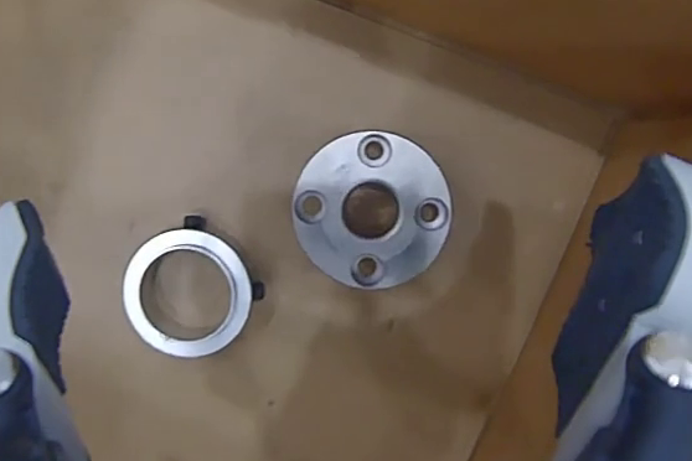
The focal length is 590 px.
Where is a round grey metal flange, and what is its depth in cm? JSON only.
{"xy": [373, 211], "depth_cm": 20.9}
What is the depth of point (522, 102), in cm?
22.4
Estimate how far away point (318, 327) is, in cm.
23.3
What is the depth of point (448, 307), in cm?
23.0
